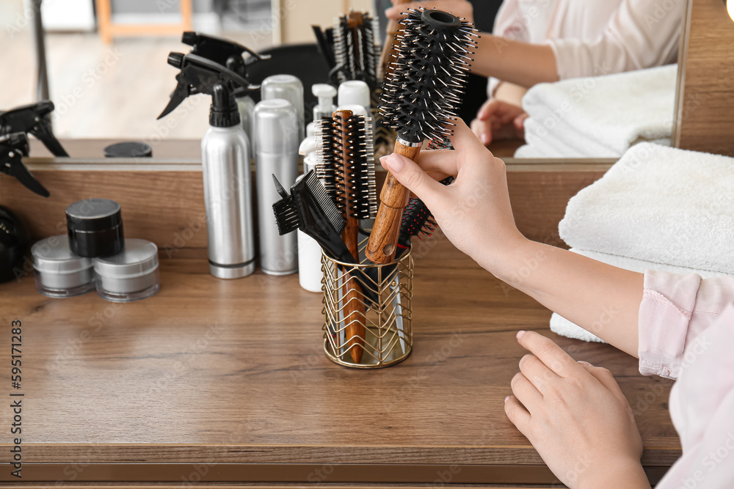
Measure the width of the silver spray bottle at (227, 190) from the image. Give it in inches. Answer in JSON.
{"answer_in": 2.0}

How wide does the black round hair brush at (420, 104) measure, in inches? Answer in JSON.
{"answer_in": 2.5}

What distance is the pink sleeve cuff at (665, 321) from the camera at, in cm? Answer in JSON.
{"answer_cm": 88.3}

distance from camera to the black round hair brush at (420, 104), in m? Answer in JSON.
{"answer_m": 0.859}

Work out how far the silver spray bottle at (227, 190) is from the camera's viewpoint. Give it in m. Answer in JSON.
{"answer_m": 1.086}

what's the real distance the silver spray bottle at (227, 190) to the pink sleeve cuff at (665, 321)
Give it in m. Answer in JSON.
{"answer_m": 0.466}

